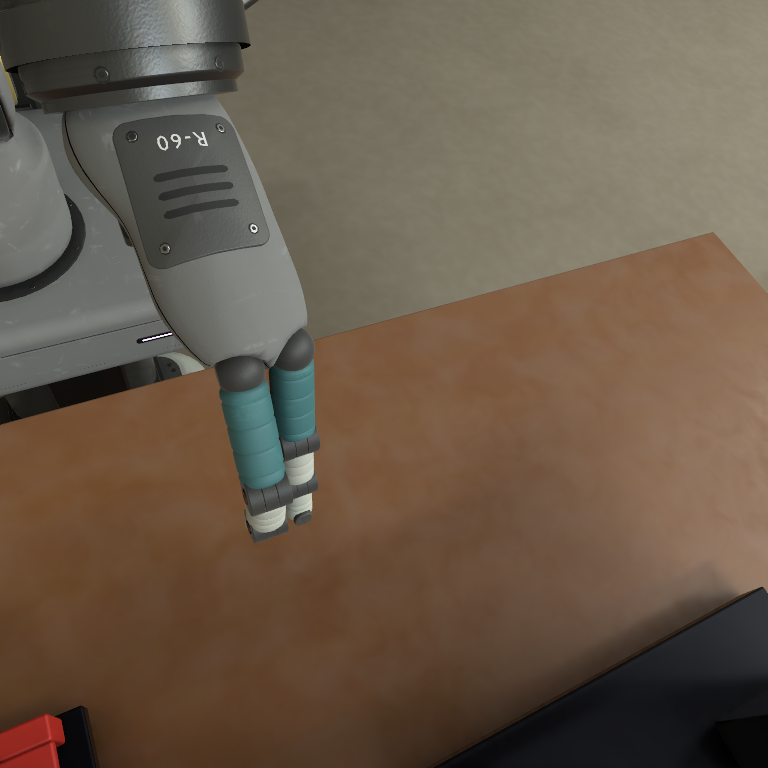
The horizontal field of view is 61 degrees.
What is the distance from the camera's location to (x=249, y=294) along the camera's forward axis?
18.4cm

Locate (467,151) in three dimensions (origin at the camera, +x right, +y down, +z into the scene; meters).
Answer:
(0.266, -0.741, 2.071)

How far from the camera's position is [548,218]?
1.968 metres

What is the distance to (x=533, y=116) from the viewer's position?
2.228 meters

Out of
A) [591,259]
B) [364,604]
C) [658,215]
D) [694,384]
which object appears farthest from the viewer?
[658,215]

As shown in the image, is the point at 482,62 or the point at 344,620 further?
the point at 482,62

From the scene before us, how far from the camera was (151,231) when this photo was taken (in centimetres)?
17.8

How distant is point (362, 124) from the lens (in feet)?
6.742

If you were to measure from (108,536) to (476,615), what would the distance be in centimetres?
28.9

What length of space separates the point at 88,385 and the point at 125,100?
39.77 inches

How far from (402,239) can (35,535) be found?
146.6 centimetres

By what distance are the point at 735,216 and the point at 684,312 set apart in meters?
1.689

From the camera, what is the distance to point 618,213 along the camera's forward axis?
2.034 meters

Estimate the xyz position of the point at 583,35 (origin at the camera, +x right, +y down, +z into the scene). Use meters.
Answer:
(0.788, -1.376, 2.567)

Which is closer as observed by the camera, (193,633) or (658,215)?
(193,633)

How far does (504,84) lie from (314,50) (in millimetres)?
673

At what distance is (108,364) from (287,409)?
44.7 cm

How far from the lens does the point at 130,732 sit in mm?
430

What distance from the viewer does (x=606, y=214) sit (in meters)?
2.022

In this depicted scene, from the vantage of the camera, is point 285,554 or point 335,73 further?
point 335,73

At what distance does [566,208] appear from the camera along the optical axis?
6.580 ft

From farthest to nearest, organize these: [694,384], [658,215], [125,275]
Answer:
[658,215]
[694,384]
[125,275]

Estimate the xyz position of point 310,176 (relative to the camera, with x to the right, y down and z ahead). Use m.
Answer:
(-0.214, -0.604, 1.892)
